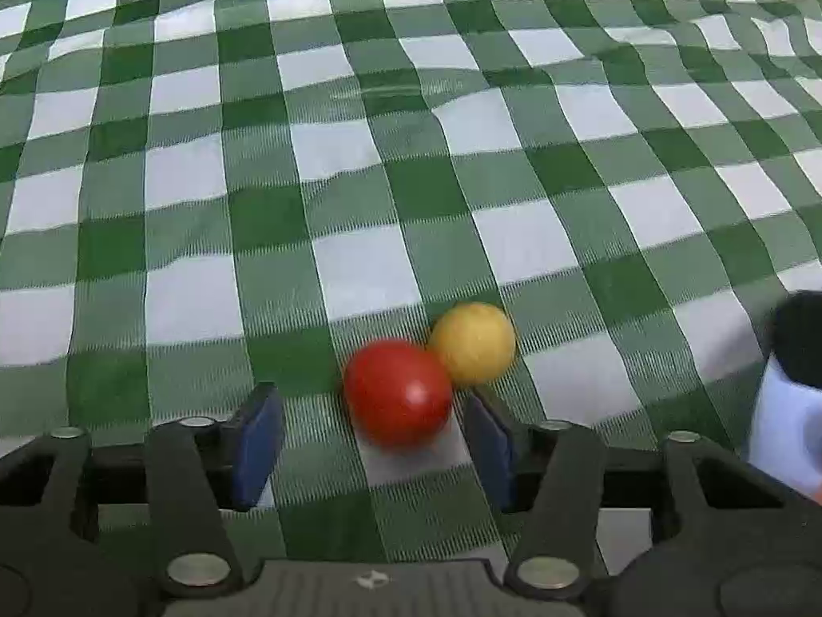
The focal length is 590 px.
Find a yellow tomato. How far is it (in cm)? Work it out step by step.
Location: (474, 344)
Edges: (450, 309), (500, 377)
Apparent size = √((500 - 450)² + (377 - 309)²) = 84 px
Physical size ≈ 2.7 cm
Distance from the camera = focal length × physical size / apparent size = 590 × 2.7 / 84 = 19.0 cm
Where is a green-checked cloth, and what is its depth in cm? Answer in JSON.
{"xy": [314, 120], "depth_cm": 25.4}
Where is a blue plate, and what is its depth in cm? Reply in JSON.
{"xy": [769, 431], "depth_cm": 15.9}
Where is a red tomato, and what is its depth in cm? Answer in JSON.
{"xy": [398, 393], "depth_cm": 16.8}
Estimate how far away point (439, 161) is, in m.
0.242
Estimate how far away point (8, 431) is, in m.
0.162
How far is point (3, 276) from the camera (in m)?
0.198
